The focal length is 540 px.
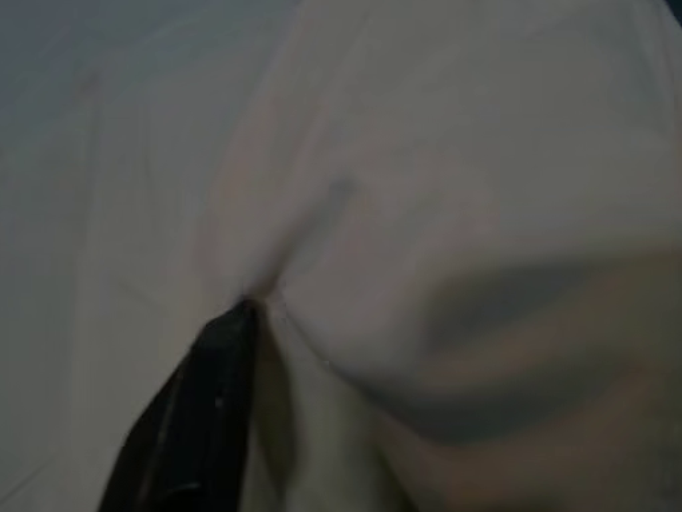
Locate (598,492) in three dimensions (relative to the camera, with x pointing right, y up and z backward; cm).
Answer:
(3.4, -3.1, -7.3)

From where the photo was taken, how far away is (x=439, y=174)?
91 mm

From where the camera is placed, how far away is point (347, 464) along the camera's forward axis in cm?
9.4

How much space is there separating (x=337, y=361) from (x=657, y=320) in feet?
0.155

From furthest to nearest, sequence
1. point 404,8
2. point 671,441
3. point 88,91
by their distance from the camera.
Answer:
point 88,91
point 404,8
point 671,441

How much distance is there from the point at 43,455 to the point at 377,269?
81 mm

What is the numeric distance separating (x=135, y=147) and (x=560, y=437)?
12.5 centimetres

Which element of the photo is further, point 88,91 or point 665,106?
point 88,91

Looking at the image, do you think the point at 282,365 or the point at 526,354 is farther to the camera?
the point at 282,365

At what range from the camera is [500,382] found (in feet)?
0.252

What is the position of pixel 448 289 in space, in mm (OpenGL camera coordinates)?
(15, -5, -79)

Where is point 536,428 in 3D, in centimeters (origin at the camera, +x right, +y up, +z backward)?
(2.7, -2.4, -7.7)

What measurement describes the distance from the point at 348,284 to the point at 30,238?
0.355ft

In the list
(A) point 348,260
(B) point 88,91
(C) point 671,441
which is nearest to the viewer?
(C) point 671,441

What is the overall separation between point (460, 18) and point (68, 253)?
0.368ft

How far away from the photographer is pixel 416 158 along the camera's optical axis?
0.314 feet

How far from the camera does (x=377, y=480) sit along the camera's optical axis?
9.2 centimetres

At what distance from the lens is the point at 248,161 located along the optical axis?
0.123 meters

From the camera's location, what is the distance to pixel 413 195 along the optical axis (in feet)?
0.296

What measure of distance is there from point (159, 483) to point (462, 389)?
0.043 metres

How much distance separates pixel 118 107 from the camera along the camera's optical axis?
15.9 cm

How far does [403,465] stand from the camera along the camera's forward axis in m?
0.089
